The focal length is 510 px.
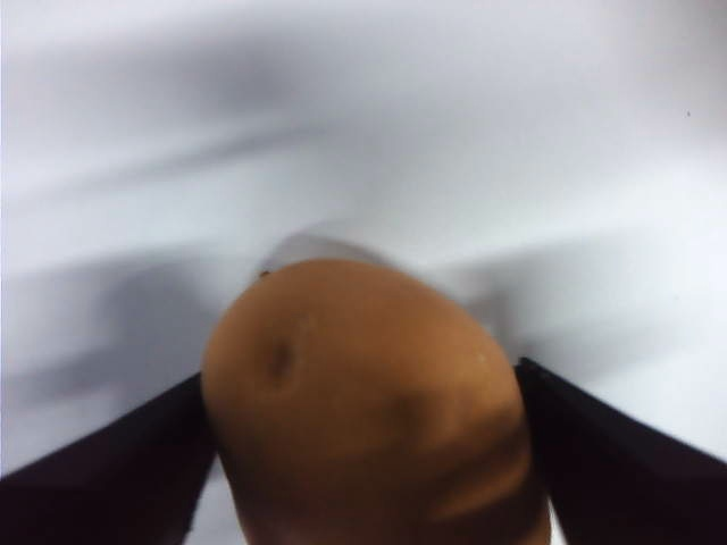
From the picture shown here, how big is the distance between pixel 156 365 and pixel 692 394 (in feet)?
0.540

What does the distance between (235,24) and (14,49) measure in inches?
2.43

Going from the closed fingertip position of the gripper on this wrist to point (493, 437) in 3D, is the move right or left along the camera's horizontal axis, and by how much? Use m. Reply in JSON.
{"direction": "right", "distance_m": 0.023}

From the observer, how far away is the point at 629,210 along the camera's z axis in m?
0.159

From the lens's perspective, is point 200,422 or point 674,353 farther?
point 674,353

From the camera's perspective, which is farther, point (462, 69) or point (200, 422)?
point (462, 69)

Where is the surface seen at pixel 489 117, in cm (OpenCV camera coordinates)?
(3.5, -4.7, 15.5)

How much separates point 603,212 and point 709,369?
0.201ft

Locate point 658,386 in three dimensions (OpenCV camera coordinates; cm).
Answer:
(9.0, 3.6, 16.4)

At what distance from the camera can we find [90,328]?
0.480 feet

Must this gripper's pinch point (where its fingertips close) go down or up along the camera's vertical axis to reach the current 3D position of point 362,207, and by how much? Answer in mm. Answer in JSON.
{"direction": "up", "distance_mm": 46}

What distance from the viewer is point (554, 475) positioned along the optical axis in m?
0.110

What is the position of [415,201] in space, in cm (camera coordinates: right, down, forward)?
(1.3, -2.1, 15.4)

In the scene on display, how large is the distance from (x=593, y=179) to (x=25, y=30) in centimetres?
17.0

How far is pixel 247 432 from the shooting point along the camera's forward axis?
0.095 metres

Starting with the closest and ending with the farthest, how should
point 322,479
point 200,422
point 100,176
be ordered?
point 322,479, point 200,422, point 100,176

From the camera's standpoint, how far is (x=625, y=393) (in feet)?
0.534

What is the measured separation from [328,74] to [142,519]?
121 mm

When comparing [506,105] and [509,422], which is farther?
[506,105]

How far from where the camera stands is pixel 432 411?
9.3cm

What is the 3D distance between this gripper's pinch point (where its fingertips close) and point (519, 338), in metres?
0.052

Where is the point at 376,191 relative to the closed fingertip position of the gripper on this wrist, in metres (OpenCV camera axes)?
(0.001, -0.051, 0.020)

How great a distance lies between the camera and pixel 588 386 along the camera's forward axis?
161 mm

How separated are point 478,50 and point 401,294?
0.291ft

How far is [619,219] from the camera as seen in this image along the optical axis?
0.159m

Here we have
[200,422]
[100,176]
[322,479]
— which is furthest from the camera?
[100,176]

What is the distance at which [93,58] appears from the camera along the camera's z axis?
5.74 inches
